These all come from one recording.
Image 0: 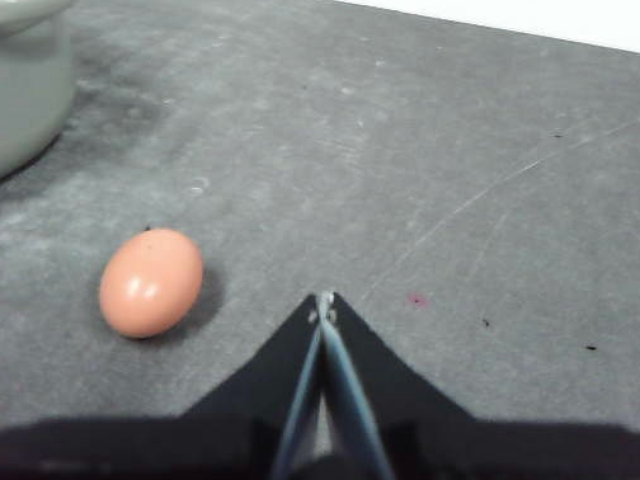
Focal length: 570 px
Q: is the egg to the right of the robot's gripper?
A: no
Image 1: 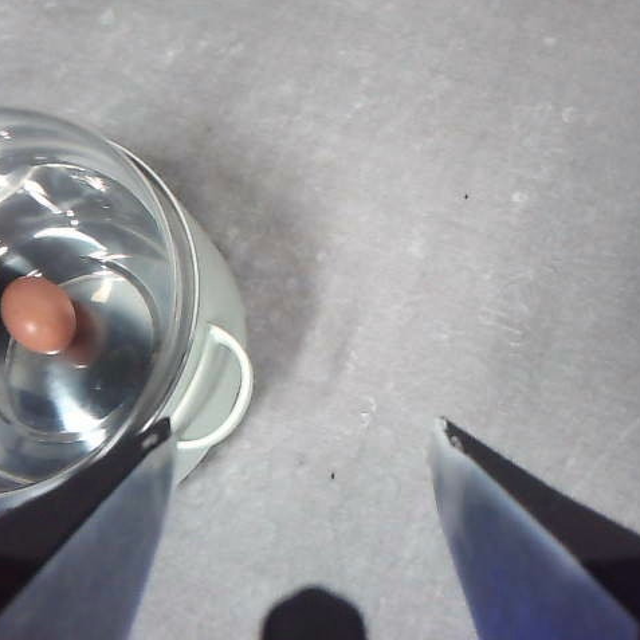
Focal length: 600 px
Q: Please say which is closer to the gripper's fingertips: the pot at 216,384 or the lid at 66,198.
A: pot
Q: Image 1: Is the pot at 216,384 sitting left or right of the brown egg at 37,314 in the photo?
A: right
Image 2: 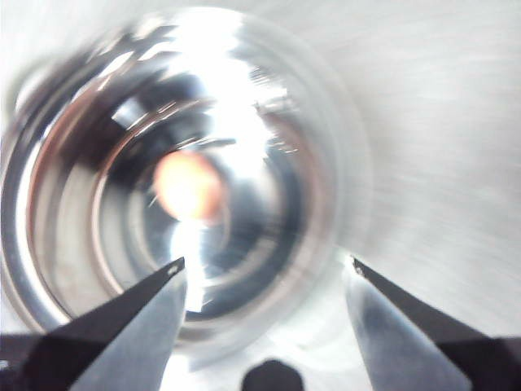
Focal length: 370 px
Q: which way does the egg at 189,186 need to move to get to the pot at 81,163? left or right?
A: left
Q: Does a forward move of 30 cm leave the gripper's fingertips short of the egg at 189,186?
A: no
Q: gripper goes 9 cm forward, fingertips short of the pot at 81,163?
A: yes
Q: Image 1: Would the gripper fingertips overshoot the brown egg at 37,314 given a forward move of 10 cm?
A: no
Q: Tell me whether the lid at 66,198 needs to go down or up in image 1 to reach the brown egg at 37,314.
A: down
